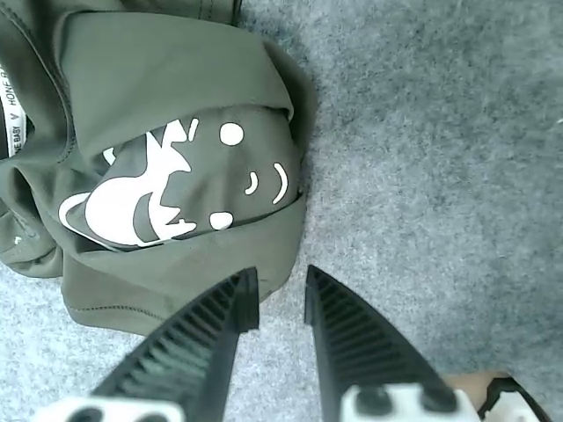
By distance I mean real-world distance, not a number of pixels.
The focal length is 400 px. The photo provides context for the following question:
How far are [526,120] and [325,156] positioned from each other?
0.10 m

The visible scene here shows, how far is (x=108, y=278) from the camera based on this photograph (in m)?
0.22

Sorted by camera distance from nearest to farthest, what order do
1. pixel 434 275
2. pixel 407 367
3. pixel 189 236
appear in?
pixel 407 367
pixel 189 236
pixel 434 275

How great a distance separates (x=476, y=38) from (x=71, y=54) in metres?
0.20

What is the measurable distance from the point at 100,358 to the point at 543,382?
0.27 m

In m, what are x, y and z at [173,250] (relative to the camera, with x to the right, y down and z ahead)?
(-0.051, 0.018, 0.190)

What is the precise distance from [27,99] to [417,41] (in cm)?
19.6

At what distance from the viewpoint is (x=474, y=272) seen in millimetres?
217

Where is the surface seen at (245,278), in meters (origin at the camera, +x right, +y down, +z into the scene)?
(-0.011, 0.021, 0.127)

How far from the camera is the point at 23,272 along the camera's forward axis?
0.24m

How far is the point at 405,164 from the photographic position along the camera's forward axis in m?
0.21

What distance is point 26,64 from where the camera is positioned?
0.19 m

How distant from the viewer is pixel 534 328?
22.0cm

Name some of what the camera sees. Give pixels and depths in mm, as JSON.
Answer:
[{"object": "dark green shirt", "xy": [175, 97], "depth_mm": 171}]

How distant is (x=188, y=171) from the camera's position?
0.17m

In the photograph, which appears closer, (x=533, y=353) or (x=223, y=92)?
(x=223, y=92)

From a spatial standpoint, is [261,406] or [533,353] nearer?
[533,353]

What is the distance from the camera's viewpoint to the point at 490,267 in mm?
216
